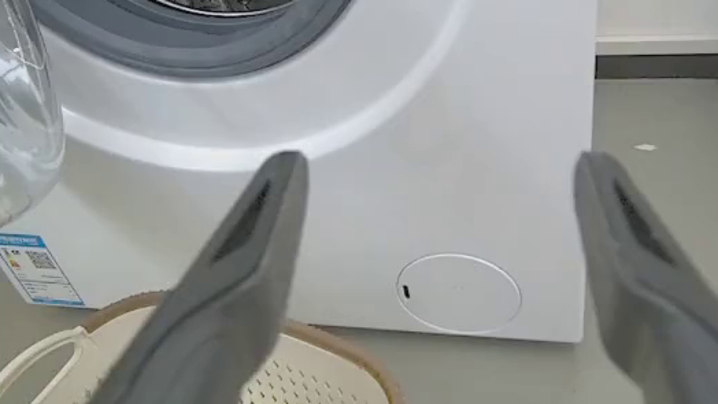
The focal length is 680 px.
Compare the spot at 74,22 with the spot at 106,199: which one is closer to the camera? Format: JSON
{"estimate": "spot at 74,22"}
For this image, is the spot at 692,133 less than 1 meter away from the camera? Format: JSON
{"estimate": true}
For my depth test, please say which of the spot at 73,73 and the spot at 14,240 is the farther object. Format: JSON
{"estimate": "spot at 14,240"}
